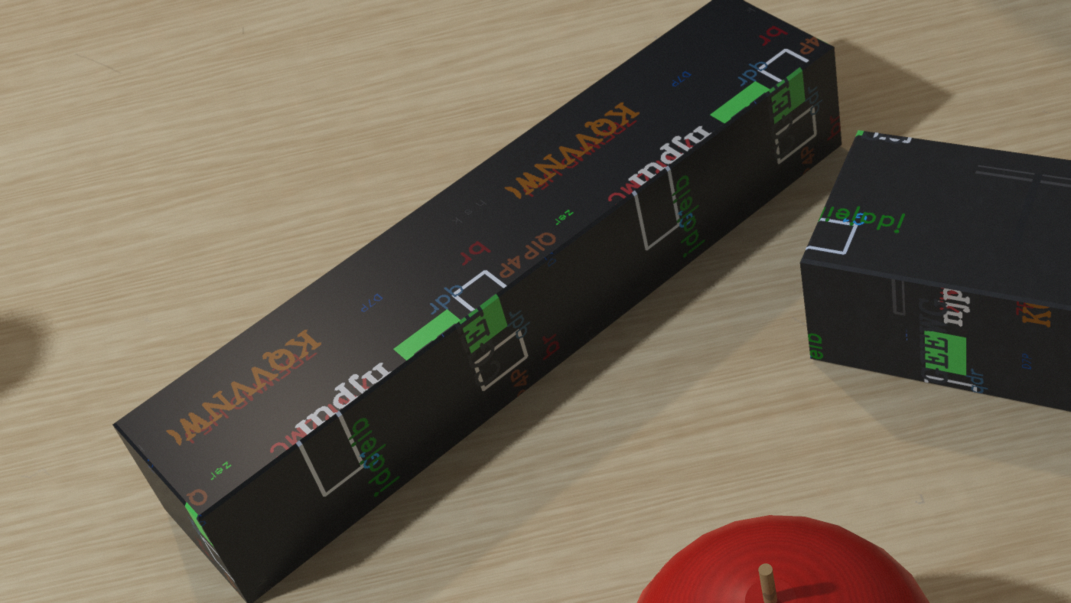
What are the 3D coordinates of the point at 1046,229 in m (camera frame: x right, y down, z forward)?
(0.119, -0.017, 0.375)

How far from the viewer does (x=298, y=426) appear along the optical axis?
1.241 feet

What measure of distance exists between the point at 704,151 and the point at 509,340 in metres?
0.07

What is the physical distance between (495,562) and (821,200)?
0.462 feet

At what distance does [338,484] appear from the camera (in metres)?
0.39

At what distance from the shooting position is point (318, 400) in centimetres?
38.3

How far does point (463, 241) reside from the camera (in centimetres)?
41.0

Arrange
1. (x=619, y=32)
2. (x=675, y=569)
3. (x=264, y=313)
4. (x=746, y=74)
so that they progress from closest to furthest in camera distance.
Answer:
(x=675, y=569) → (x=746, y=74) → (x=264, y=313) → (x=619, y=32)

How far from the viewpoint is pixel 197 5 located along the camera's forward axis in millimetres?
573

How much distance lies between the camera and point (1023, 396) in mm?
386

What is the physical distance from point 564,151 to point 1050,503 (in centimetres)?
15.1

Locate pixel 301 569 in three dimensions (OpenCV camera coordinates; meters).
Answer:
(-0.057, 0.066, 0.397)

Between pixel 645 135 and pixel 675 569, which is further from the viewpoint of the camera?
pixel 645 135

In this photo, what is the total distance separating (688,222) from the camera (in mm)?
430

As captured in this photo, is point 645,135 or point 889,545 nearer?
point 889,545

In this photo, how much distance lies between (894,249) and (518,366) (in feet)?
0.33

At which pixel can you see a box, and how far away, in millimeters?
[482, 291], 396 millimeters

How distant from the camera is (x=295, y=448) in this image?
1.229 ft
